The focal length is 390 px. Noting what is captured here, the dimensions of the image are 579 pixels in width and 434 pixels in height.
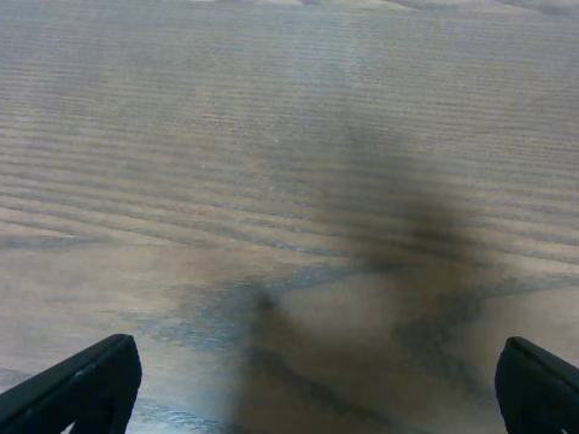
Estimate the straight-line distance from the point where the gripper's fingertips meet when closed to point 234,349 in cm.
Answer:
8.5

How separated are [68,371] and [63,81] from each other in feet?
0.751

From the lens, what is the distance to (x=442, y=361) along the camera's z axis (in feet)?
0.531

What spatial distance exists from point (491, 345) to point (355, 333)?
59 millimetres

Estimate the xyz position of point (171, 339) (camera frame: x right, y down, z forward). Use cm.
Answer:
(-5.2, 5.4, 17.6)

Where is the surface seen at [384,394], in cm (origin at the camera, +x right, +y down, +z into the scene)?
(3.9, 7.3, 15.9)

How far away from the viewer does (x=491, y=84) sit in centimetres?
22.3

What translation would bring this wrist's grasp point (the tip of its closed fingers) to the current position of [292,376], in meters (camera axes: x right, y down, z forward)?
(-0.004, 0.033, 0.070)

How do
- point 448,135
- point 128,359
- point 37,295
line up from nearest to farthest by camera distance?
1. point 128,359
2. point 37,295
3. point 448,135

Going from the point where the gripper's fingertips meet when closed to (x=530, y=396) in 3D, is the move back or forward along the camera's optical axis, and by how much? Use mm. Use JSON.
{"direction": "back", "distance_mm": 17}

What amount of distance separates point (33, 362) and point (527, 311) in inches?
8.64

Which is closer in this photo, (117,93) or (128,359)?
(128,359)

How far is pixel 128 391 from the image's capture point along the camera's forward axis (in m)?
0.095

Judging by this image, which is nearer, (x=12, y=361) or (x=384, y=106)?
(x=12, y=361)

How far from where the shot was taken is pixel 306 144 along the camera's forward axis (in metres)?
0.215

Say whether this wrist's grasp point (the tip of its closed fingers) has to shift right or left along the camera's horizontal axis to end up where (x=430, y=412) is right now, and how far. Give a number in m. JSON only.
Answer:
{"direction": "right", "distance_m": 0.052}

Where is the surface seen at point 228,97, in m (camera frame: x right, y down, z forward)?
(-0.035, -0.071, 0.233)

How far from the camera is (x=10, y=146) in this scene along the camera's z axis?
0.229 m

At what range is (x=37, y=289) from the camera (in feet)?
0.627

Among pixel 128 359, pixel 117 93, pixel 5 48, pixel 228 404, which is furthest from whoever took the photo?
pixel 5 48

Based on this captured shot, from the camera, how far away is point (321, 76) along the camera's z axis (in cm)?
23.5

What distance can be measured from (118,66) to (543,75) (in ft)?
0.852

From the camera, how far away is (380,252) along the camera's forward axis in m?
0.185

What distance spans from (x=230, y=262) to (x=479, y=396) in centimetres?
12.3

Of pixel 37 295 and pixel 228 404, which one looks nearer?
pixel 228 404

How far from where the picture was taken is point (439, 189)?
0.644 feet
